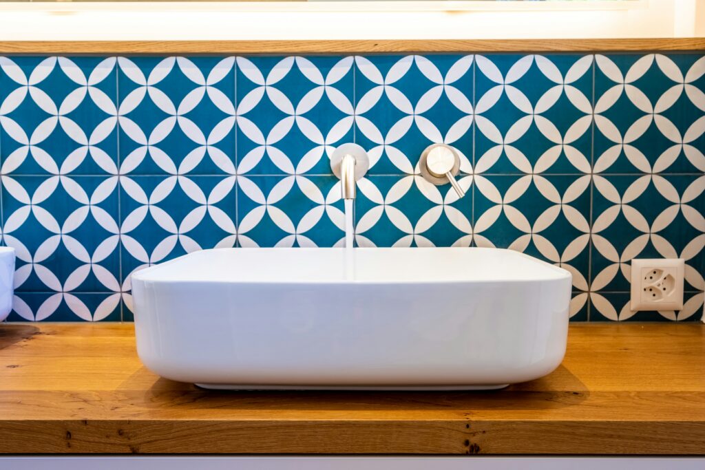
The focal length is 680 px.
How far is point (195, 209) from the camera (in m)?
1.147
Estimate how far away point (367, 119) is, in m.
1.143
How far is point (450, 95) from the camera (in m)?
1.140
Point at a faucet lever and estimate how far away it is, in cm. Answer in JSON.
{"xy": [441, 166], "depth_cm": 111.6}
